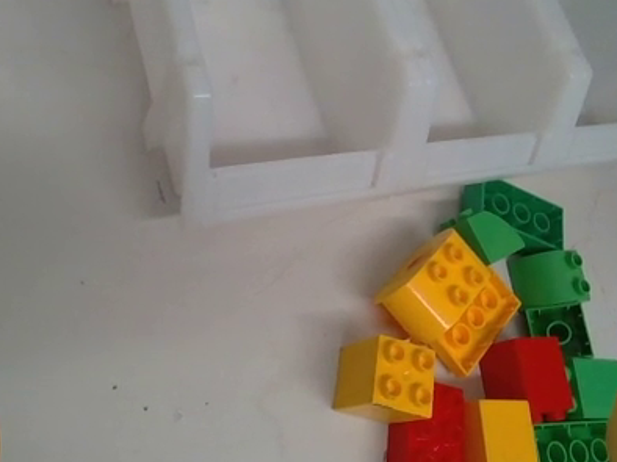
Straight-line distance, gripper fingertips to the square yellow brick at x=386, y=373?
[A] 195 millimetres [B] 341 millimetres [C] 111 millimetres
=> A
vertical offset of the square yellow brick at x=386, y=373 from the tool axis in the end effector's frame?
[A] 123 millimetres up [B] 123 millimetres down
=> B
